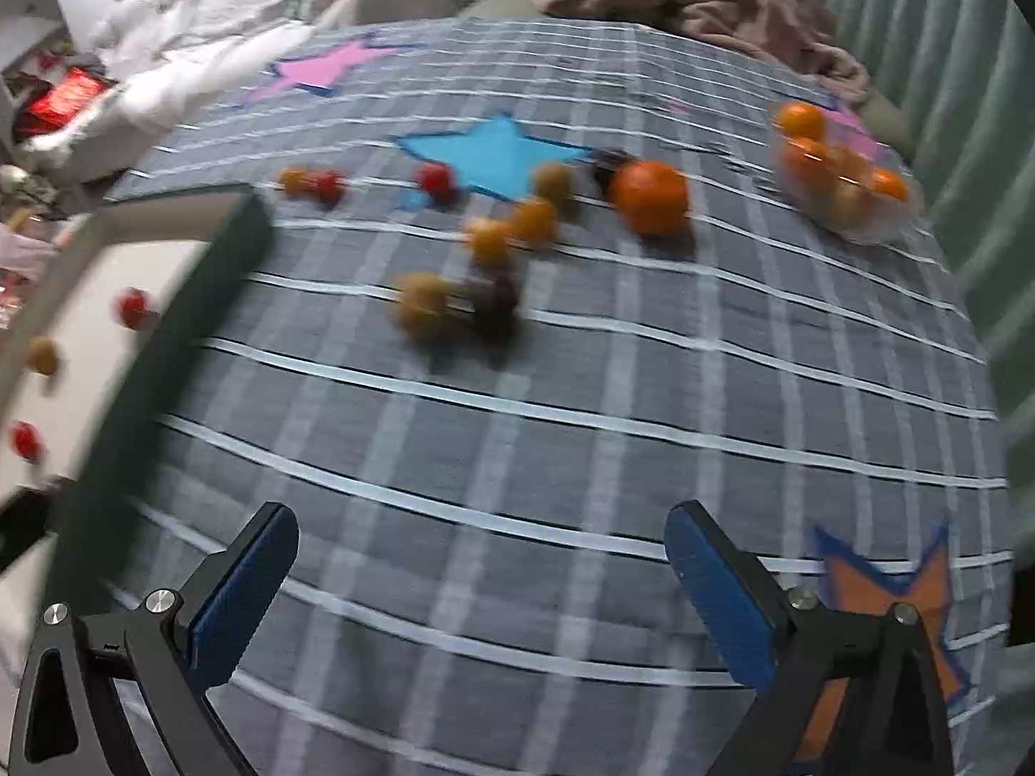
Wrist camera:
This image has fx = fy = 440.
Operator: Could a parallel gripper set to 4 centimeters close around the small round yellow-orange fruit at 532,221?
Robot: Yes.
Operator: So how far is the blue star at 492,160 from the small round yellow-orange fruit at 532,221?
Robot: roughly 8 centimeters
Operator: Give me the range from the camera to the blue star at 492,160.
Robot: About 24 centimeters from the camera.
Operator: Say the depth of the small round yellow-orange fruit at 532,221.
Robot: Around 19 centimeters.
